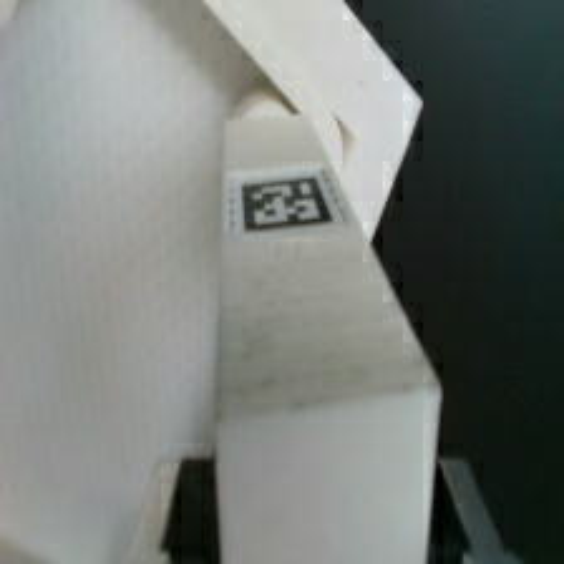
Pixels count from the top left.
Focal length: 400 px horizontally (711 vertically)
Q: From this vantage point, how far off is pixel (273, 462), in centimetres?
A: The picture puts pixel (273, 462) at a depth of 6.4 cm.
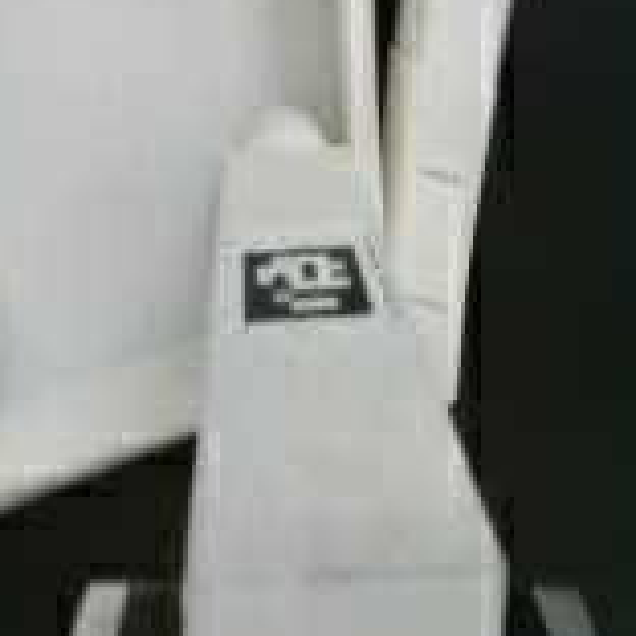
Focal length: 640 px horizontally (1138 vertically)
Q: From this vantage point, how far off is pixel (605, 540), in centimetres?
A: The picture puts pixel (605, 540) at a depth of 22.6 cm.
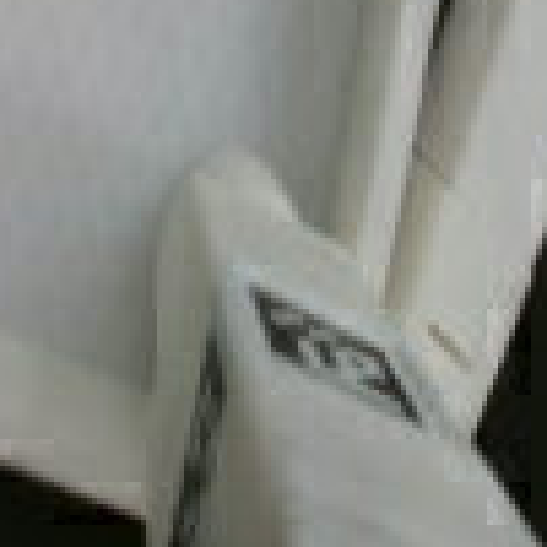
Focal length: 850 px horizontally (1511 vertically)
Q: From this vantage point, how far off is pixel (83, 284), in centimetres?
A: The picture puts pixel (83, 284) at a depth of 18.7 cm.
